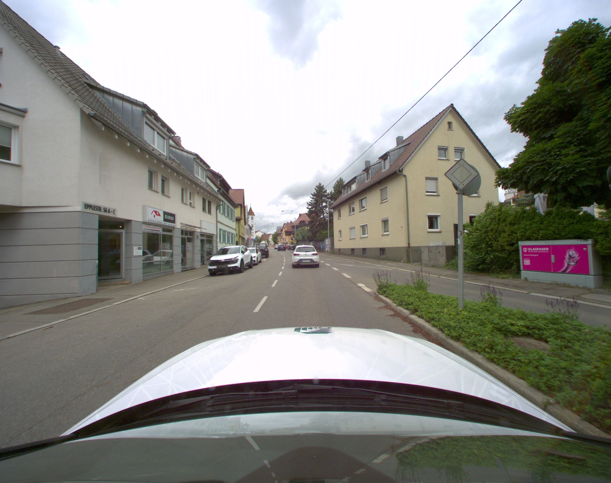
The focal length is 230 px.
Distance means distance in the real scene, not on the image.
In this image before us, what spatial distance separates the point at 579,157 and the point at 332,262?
13806 millimetres

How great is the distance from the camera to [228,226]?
26766mm

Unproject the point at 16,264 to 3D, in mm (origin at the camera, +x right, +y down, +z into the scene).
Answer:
(-10044, 805, 7830)

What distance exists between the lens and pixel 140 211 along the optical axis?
10911 millimetres

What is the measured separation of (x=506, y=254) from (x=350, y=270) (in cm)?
695

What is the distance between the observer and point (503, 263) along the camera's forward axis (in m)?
10.0

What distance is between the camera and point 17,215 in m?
7.86

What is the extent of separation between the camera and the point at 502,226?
10109mm

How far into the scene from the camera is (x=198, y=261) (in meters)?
17.6

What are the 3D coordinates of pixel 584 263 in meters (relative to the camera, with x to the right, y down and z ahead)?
(8.80, 0.74, 7.32)

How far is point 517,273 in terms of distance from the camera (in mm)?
9548

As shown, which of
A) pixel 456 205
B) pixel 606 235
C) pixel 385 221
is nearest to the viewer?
pixel 606 235

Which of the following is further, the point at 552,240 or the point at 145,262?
the point at 145,262

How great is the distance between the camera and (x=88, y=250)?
8129 mm

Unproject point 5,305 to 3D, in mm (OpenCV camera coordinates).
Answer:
(-10363, 2192, 7776)

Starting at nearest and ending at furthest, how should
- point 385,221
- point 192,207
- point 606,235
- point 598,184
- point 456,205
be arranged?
point 606,235, point 598,184, point 192,207, point 456,205, point 385,221

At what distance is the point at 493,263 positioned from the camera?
10.4 metres

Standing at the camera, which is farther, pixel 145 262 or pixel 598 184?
pixel 145 262

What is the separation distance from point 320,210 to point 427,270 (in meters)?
28.3

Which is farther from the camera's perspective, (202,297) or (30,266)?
(30,266)

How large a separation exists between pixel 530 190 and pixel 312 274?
9.63 meters

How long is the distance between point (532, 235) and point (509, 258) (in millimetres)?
1391

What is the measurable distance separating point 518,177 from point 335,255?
21591 mm
